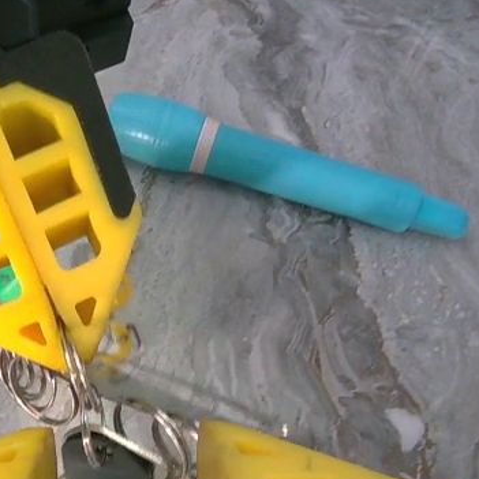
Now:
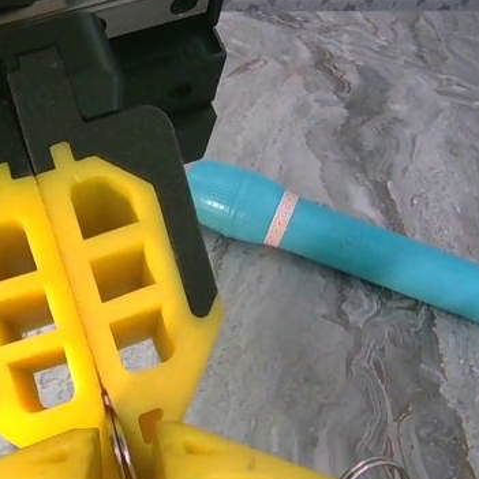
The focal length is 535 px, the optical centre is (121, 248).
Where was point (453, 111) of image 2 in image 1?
[358, 38]
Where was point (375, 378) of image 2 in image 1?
[300, 287]
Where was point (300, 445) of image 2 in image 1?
[236, 353]
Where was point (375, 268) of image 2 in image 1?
[292, 185]
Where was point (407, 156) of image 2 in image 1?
[318, 82]
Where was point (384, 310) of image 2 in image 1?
[304, 225]
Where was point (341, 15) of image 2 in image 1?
out of view
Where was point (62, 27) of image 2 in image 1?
moved
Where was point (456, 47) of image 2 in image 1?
out of view
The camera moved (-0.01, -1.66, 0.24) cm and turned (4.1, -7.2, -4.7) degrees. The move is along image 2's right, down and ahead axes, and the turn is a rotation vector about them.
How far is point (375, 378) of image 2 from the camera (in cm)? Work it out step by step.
Same point in image 1: (300, 287)
Lens distortion: small
Corrected for the turn = (300, 287) rotated by (-4.1, 7.2, 4.7) degrees = (375, 347)
Shift in y = 347 - 378 = -31 px
Pixels from centre = 347 - 248 = 99 px
Depth = (focal length * move down - pixels from centre * move ahead) / shift = (535 * (-1.66) - 99 * 0.24) / (-31) = (-888.1 - 23.76) / (-31) = -911.86 / (-31) = 29.4 cm
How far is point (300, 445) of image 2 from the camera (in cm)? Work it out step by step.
Same point in image 1: (236, 353)
Lens distortion: small
Corrected for the turn = (236, 353) rotated by (-4.1, 7.2, 4.7) degrees = (300, 410)
Shift in y = 410 - 445 = -35 px
Pixels from centre = 410 - 248 = 162 px
Depth = (focal length * move down - pixels from centre * move ahead) / shift = (535 * (-1.66) - 162 * 0.24) / (-35) = (-888.1 - 38.88) / (-35) = -926.98 / (-35) = 26.5 cm
